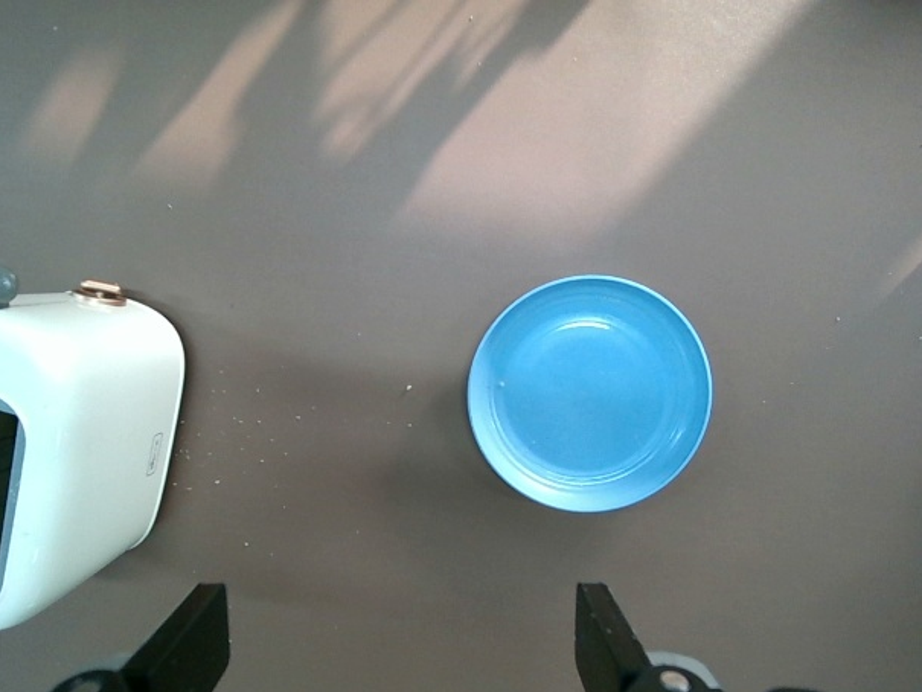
> Is the toaster at pixel <64, 380> inside 20 centimetres of the manipulator's finger tips?
no
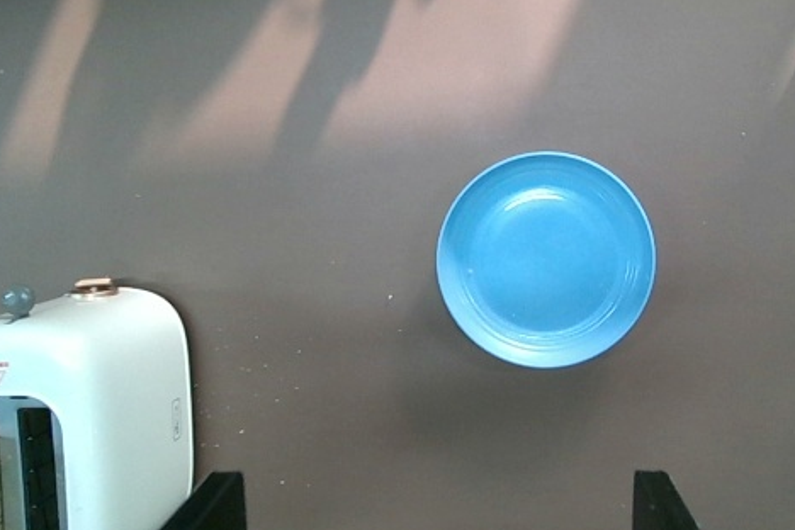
> Is the toaster at pixel <78, 377> inside 70 centimetres of the manipulator's finger tips?
yes
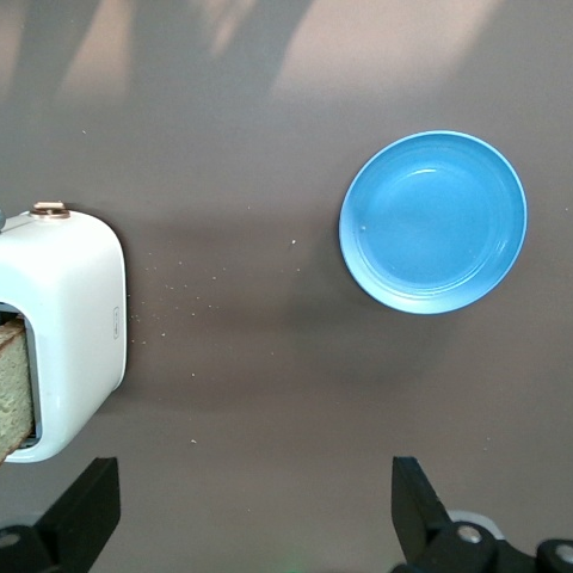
> Is the blue plate at pixel <432, 226> inside 18 centimetres of the manipulator's finger tips?
no
